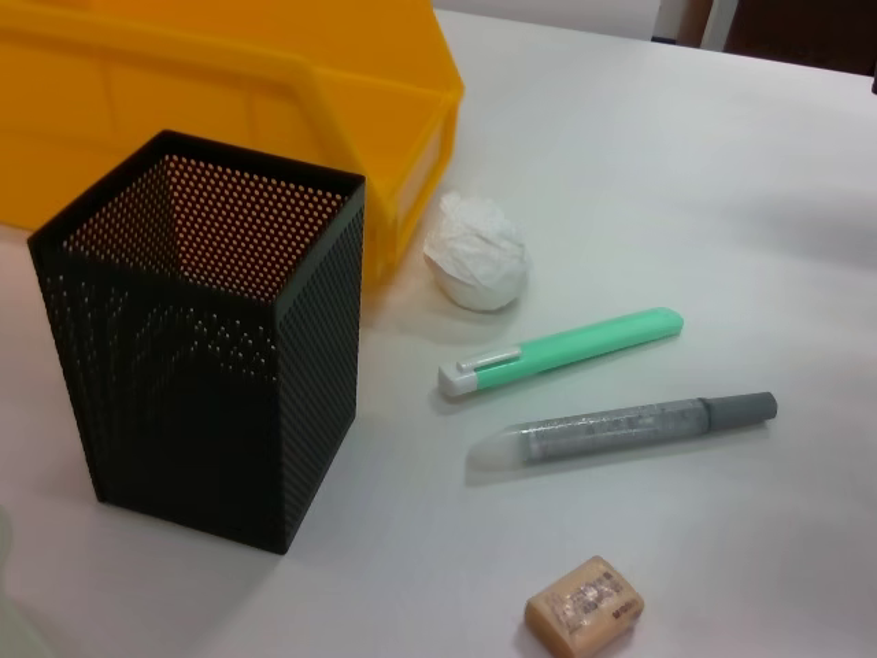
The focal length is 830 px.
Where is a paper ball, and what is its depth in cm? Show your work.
Pixel: (476, 251)
Edges: (464, 307), (490, 201)
Size in pixels = sqrt((490 - 464)**2 + (307 - 201)**2) = 109 px
Real size ~ 5.1 cm
Distance = focal length * real size / size in pixels = 830 * 5.1 / 109 = 38.8 cm
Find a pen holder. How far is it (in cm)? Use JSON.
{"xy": [207, 343], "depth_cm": 23.2}
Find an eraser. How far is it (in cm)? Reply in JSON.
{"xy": [585, 606], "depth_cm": 26.3}
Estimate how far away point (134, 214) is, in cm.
27.1
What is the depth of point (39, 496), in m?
0.293
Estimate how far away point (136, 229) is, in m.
0.274
